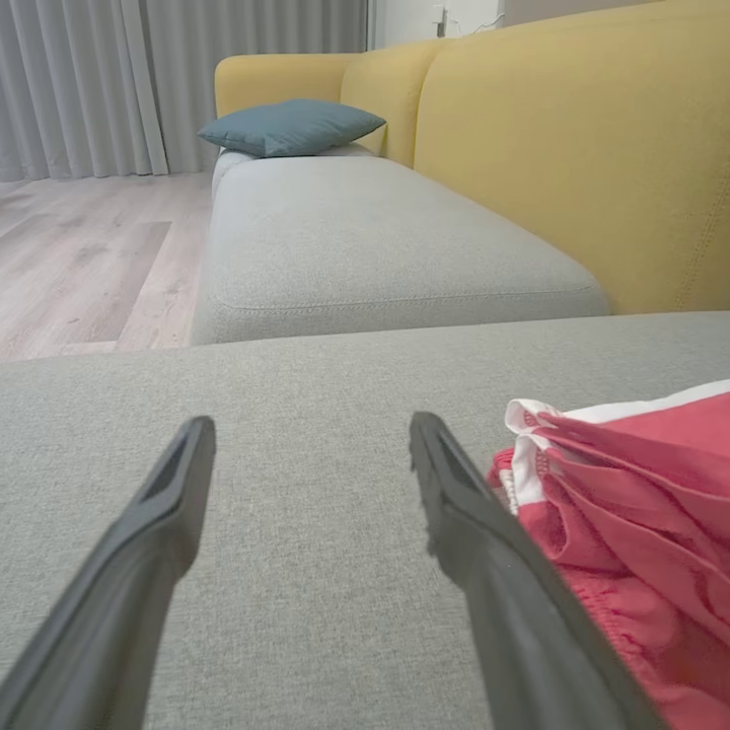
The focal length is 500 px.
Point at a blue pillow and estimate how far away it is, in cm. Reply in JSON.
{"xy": [290, 123], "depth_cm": 157.7}
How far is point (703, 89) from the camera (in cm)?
54.4
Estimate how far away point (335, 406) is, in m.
0.334
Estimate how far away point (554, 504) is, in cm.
18.0
